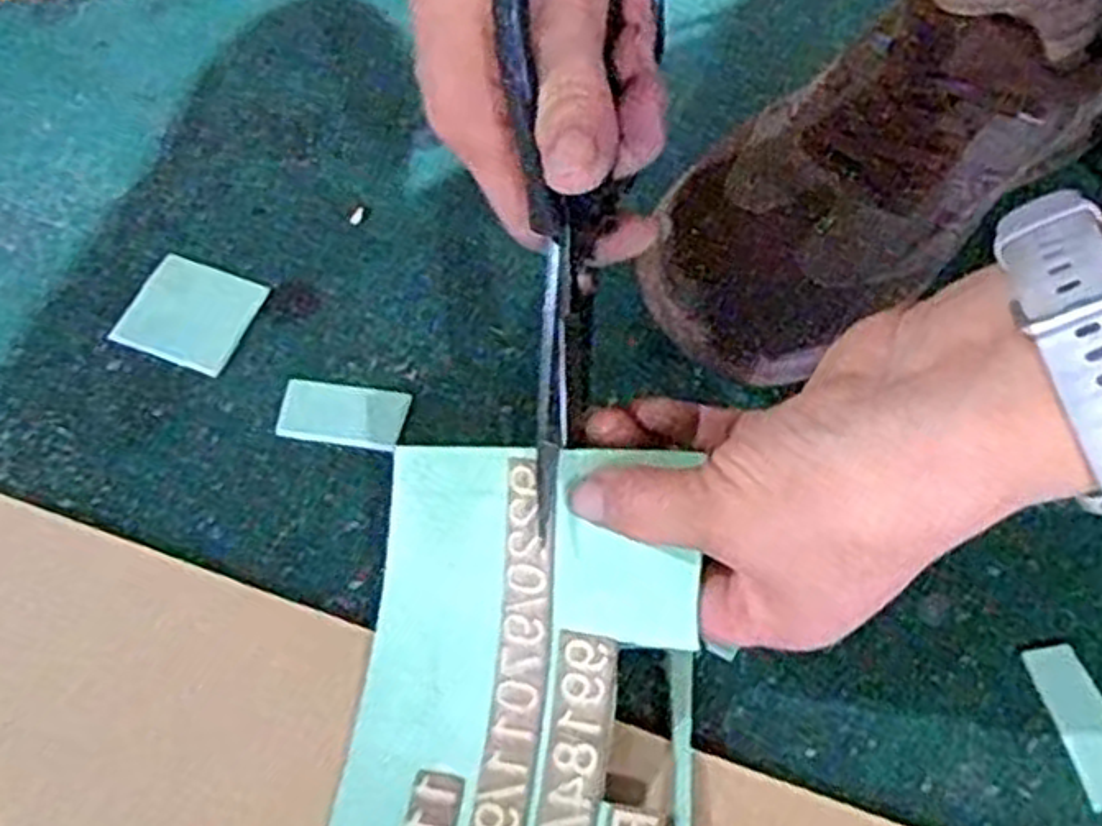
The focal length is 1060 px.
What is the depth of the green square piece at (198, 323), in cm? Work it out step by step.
Opposite edges: (107, 339), (269, 291)
Real size ≈ 6.5 cm
Size in pixels = √((269 - 107)² + (339 - 291)²) = 169 px
Depth = focal length × real size / size in pixels = 1060 × 6.5 / 169 = 40.8 cm
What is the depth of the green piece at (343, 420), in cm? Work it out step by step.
Opposite edges: (280, 406), (404, 424)
Real size ≈ 4.6 cm
Size in pixels = √((404 - 280)² + (424 - 406)²) = 125 px
Depth = focal length × real size / size in pixels = 1060 × 4.6 / 125 = 39.0 cm
